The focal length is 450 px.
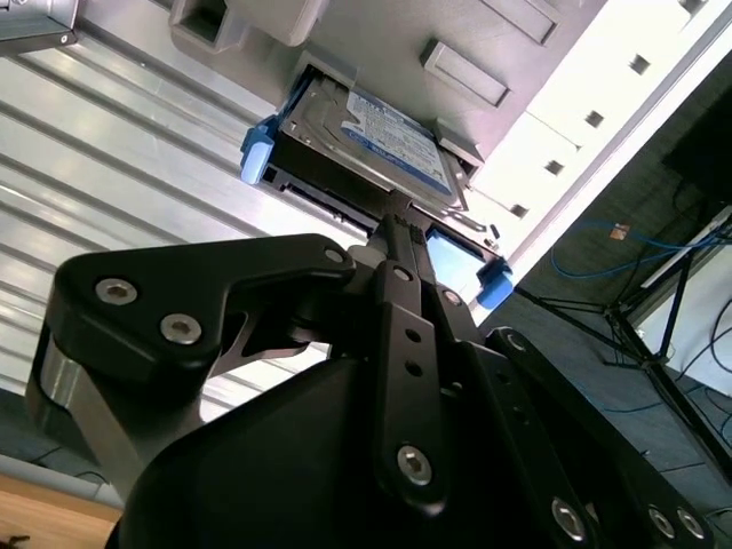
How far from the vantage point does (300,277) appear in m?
0.103

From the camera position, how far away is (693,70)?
0.287 meters

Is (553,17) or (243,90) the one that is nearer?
(553,17)

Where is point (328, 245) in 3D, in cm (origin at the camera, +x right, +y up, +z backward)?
(-0.9, 0.7, -11.8)

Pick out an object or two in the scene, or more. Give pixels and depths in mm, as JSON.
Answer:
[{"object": "disk", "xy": [378, 142], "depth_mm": 207}]

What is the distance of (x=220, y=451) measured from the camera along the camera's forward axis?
2.40 inches

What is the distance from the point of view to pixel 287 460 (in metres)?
0.064

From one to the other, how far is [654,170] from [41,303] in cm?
130.3

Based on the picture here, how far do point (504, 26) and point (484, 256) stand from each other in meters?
0.167

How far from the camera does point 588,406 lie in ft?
0.348

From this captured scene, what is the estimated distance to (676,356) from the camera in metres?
1.302

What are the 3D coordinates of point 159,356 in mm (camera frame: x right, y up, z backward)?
(-31, -13, -68)

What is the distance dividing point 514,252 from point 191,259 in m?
0.314

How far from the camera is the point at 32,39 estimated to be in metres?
0.244

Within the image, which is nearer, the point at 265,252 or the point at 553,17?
the point at 265,252

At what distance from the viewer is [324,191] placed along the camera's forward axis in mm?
172

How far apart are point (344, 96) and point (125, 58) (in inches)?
6.27

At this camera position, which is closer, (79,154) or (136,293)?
(136,293)
